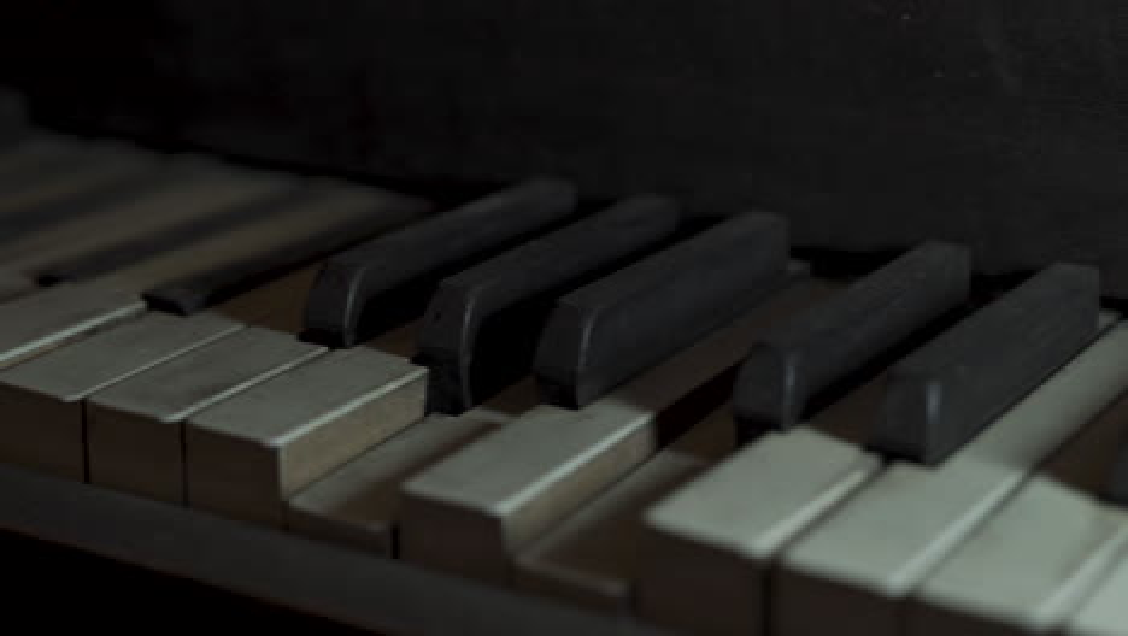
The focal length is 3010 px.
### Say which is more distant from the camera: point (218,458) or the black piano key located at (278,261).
The black piano key located at (278,261)

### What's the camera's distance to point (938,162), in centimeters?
71.4 cm

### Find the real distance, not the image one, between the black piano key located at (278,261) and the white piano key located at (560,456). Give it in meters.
0.167 m

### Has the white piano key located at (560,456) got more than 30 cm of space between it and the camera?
Yes

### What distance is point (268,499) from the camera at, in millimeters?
622 mm

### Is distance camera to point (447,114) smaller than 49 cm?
No

